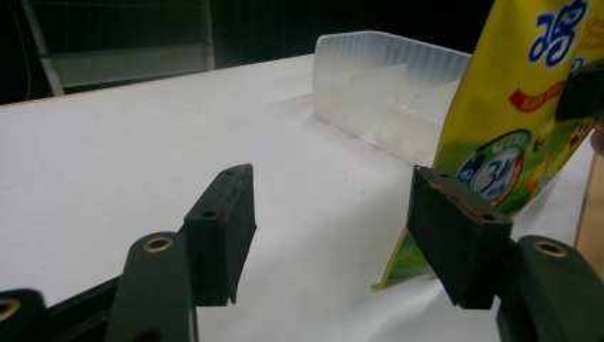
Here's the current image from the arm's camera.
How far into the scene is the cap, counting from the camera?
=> no cap in this image
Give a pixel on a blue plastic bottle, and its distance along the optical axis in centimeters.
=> no blue plastic bottle in this image
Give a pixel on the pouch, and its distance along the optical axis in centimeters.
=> x=513, y=128, 12.7 cm
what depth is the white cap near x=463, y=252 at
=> white cap not visible
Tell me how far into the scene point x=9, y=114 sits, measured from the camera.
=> about 32.6 cm
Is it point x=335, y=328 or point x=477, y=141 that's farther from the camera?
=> point x=335, y=328
